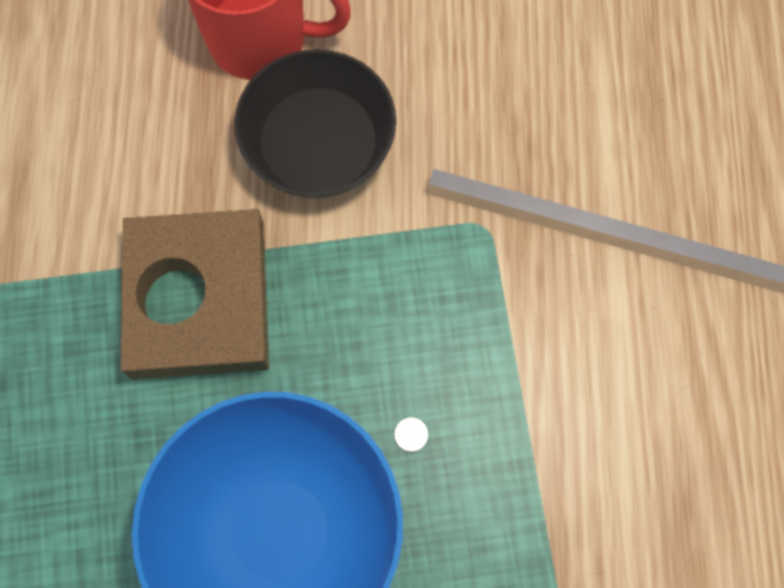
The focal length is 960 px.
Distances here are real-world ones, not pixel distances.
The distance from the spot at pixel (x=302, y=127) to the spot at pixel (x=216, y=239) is 9.9 centimetres.
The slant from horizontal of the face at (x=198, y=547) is 41 degrees.
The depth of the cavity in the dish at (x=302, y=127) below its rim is 2.6 centimetres.
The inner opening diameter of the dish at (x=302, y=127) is 9.6 centimetres.
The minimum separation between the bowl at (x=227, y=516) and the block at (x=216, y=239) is 3.2 centimetres.
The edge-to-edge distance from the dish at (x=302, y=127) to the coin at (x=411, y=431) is 14.3 centimetres.
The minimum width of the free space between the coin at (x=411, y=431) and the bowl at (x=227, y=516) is 3.4 centimetres.
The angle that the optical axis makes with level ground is 73 degrees.
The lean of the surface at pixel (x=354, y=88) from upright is 29 degrees.
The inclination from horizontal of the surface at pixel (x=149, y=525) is 76 degrees.
